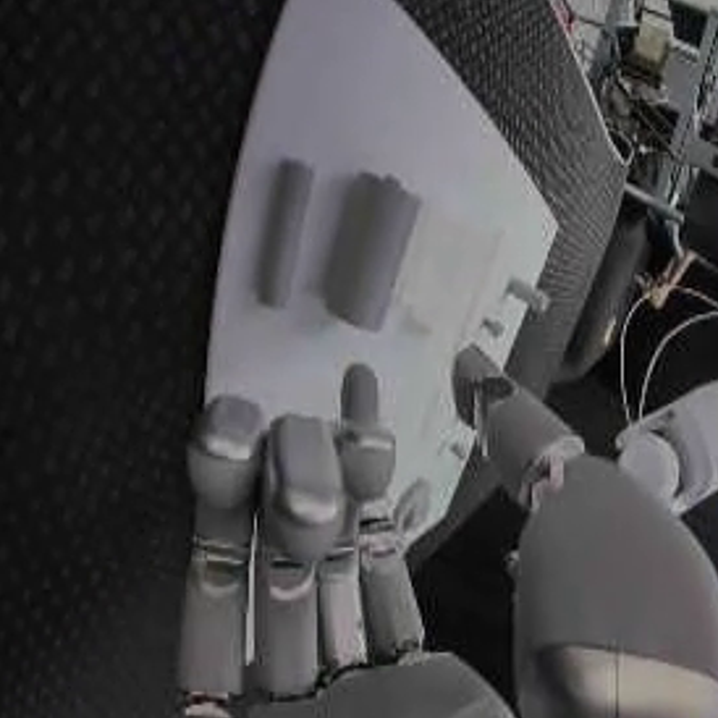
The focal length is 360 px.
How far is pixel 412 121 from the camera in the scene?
0.196m

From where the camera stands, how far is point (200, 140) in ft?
0.429

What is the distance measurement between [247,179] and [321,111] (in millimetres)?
43

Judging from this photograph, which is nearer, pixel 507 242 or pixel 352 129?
pixel 352 129

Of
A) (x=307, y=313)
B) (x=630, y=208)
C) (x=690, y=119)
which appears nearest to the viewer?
(x=307, y=313)

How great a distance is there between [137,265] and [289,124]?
0.079 meters

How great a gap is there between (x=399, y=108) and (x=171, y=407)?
0.563ft

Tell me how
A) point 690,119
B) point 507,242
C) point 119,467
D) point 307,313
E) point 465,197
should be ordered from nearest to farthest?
point 119,467 < point 307,313 < point 465,197 < point 507,242 < point 690,119

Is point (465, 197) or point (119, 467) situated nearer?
point (119, 467)

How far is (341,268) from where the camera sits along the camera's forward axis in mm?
200

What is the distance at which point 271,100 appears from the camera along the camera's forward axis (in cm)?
14.1

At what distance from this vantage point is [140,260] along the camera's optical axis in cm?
13.1

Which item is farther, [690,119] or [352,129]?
[690,119]

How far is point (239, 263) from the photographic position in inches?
6.34

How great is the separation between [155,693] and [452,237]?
0.359 meters

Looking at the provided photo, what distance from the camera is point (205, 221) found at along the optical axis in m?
0.145

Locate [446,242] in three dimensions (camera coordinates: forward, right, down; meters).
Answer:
(0.258, 0.063, -0.072)

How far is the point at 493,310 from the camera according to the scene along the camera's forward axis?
0.355 m

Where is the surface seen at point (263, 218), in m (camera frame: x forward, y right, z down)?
(0.161, -0.045, -0.052)

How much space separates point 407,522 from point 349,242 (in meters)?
0.265

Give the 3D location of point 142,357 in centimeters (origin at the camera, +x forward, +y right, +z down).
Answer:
(14.4, -9.5, -0.4)

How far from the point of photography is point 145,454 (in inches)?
6.18

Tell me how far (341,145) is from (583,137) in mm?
367
